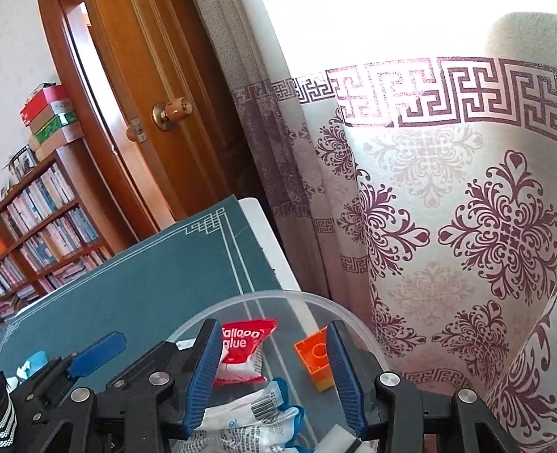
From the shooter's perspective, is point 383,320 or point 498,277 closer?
point 498,277

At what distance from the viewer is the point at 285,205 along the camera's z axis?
903 mm

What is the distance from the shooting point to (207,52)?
773 mm

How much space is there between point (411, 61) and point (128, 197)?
1.465m

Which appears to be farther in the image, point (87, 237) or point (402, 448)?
point (87, 237)

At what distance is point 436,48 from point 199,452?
1.064 ft

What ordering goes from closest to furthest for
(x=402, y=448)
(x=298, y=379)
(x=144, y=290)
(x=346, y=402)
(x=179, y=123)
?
(x=402, y=448), (x=346, y=402), (x=298, y=379), (x=144, y=290), (x=179, y=123)

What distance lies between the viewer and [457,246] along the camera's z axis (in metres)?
0.208

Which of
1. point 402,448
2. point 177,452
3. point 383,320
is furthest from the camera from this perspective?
point 383,320

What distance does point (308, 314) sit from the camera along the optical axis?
0.251 m

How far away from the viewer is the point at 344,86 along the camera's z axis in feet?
0.604

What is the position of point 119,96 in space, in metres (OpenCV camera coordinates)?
(-0.333, -0.287, 0.469)

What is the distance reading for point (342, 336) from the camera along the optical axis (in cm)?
9.7

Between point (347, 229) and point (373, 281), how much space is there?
28.1 cm

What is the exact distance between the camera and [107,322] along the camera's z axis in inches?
13.96

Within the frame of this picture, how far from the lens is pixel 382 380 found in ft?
0.233

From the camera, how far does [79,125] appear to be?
1.055 m

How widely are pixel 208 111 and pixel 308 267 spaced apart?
0.639 m

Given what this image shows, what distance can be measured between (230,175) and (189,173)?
0.685 ft

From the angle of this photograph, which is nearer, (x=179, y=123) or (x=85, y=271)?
(x=179, y=123)

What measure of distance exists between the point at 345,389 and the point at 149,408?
0.203 feet

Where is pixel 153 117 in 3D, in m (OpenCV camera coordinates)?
(-0.272, -0.247, 0.530)

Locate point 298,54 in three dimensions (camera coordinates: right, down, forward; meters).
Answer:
(0.035, -0.287, 0.392)
